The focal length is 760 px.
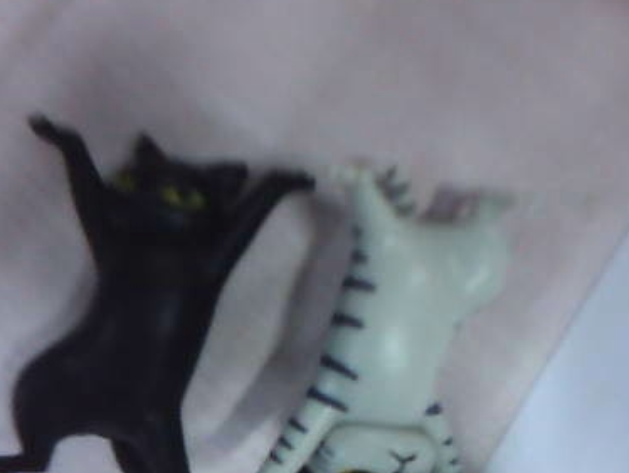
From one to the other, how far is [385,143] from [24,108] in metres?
0.063

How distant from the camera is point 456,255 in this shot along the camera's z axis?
115 mm

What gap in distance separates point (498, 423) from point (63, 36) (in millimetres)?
100

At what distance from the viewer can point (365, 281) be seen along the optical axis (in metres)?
0.112

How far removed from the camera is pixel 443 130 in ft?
0.422

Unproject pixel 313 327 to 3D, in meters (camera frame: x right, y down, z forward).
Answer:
(0.000, 0.015, 0.130)

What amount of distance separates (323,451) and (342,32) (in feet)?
0.229

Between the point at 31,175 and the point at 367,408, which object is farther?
the point at 31,175

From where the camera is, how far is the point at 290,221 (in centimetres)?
13.1

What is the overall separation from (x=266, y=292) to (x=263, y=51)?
0.041 m

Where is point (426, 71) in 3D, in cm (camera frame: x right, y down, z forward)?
(1.9, -2.8, 13.0)

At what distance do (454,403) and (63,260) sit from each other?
2.81 inches

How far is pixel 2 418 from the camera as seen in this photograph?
136 mm

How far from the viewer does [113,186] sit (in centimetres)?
12.2

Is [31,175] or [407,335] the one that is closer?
[407,335]

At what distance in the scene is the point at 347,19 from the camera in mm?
133

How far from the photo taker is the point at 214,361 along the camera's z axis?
132mm

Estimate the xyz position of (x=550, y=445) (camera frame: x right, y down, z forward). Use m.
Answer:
(0.039, 0.034, 0.122)

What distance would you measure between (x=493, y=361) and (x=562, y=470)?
0.021m

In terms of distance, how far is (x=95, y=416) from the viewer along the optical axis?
4.69 inches
